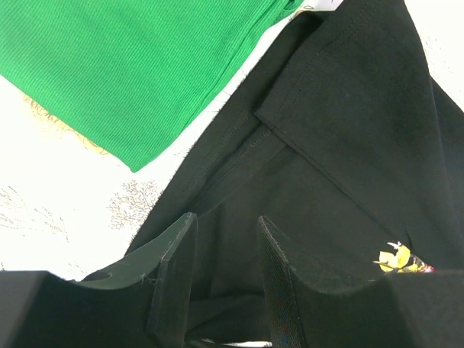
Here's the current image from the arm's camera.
If the hand sits mid-frame, which side of it, left or right, has less room to spare because of the black cloth at (x=339, y=143)?
Answer: right
Is it false that the green t-shirt at (x=127, y=70) sits right of the photo's centre?
Answer: yes
